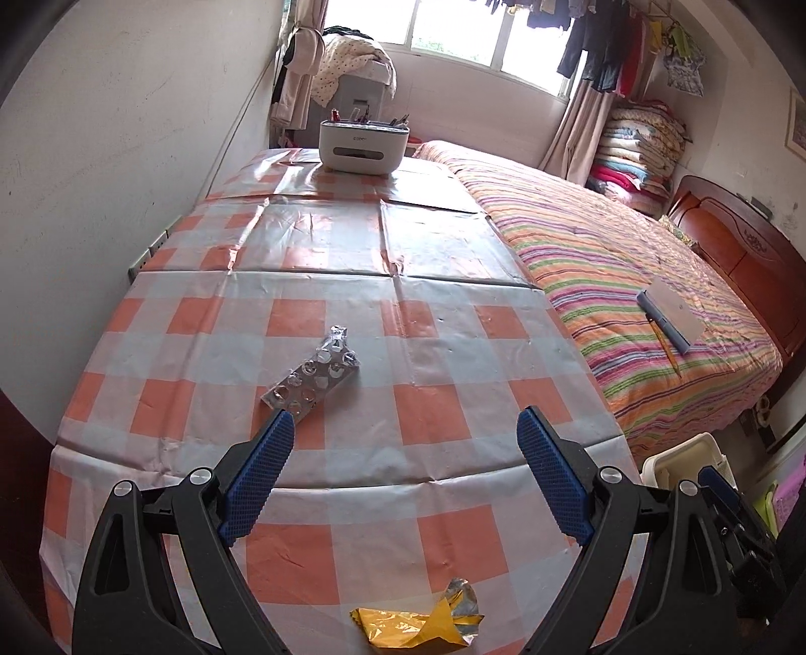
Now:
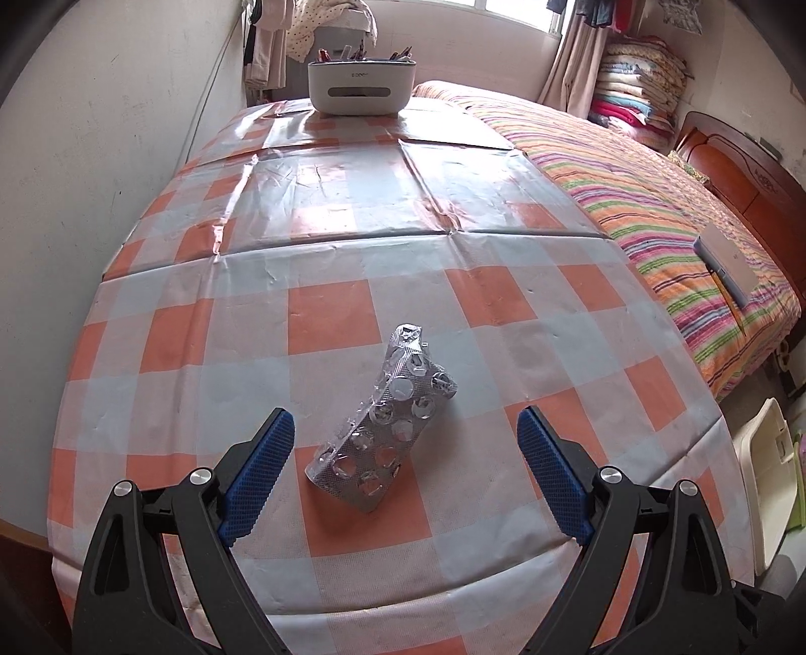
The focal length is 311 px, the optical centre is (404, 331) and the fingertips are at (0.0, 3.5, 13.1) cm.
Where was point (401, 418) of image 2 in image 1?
[321, 374]
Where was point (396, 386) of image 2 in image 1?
[320, 354]
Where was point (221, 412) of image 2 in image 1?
[216, 361]
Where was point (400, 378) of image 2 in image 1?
[323, 350]
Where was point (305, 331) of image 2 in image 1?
[278, 324]
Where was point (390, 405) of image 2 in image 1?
[314, 364]
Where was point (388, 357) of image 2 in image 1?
[322, 342]
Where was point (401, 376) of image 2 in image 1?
[325, 349]
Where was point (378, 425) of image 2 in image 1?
[306, 374]
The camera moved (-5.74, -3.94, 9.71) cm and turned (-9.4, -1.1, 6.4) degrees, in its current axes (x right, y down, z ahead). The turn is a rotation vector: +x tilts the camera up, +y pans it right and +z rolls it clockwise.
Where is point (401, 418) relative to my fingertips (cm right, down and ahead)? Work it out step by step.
Same point in image 1: (321, 374)
Lens distortion: small
With the camera's turn undone = (321, 374) rotated by (9.4, 1.1, -6.4) degrees = (331, 331)
Disparity in y = 331 - 418 = -87 px
Pixels from centre = 331 - 331 = 0 px
Depth = (focal length · move down - pixels from centre · move ahead) / disparity = (311 · (-3.94) - 0 · 9.71) / (-87) = (-1225.34 - 0) / (-87) = -1225.34 / (-87) = 14.1 cm
Right of the camera = (x - centre x) · depth / focal length = (401 - 404) · 14.1 / 311 = -0.1 cm
Down from the camera = (y - centre y) · depth / focal length = (418 - 331) · 14.1 / 311 = 3.9 cm
Offset = (right, down, depth) - fingertips = (-0.1, 3.9, 14.1) - (0.0, 3.5, 13.1) = (-0.1, 0.4, 1.0) cm
Between the fingers? maybe
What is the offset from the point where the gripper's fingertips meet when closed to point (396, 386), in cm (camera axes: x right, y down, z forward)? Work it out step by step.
Same point in image 1: (320, 354)
Lens distortion: small
With the camera's turn undone = (320, 354) rotated by (9.4, 1.1, -6.4) degrees = (327, 312)
Disparity in y = 312 - 386 = -74 px
Pixels from centre = 312 - 331 = -19 px
Depth = (focal length · move down - pixels from centre · move ahead) / disparity = (311 · (-3.94) - (-19) · 9.71) / (-74) = (-1225.34 - (-184.49)) / (-74) = -1040.85 / (-74) = 14.1 cm
Right of the camera = (x - centre x) · depth / focal length = (396 - 404) · 14.1 / 311 = -0.4 cm
Down from the camera = (y - centre y) · depth / focal length = (386 - 331) · 14.1 / 311 = 2.5 cm
Offset = (right, down, depth) - fingertips = (-0.4, 2.5, 14.1) - (0.0, 3.5, 13.1) = (-0.4, -1.0, 1.0) cm
Between the fingers? maybe
